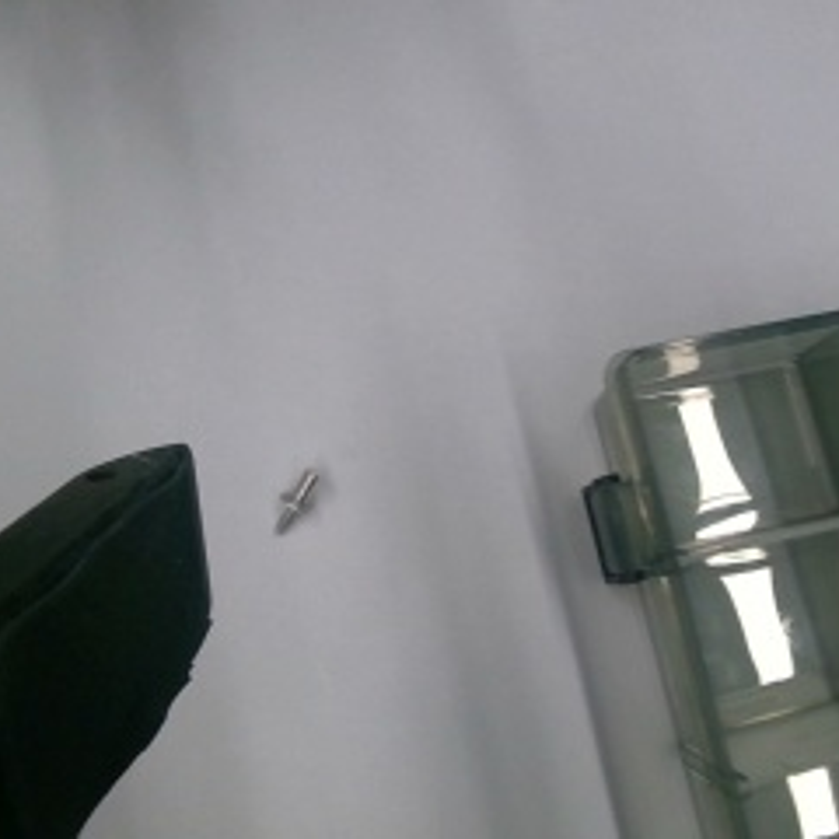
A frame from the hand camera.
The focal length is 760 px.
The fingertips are 10cm off the work surface.
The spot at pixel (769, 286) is 0cm above the work surface.
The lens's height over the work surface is 21cm.
